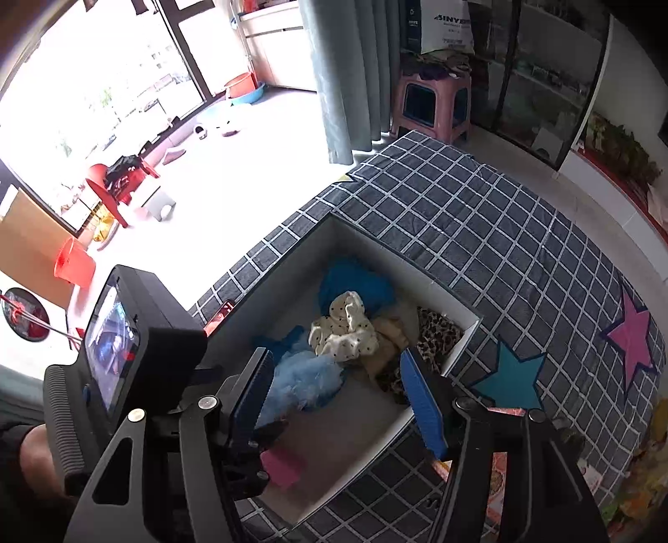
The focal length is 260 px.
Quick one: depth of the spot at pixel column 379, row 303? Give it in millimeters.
301 millimeters
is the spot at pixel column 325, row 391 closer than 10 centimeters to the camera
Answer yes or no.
no
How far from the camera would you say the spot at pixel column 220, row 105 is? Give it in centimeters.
167.5 centimeters
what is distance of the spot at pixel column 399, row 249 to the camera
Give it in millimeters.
360 millimeters
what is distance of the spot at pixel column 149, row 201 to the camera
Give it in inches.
46.2 inches
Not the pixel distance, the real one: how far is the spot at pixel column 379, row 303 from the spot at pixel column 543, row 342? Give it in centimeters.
24.9 centimeters
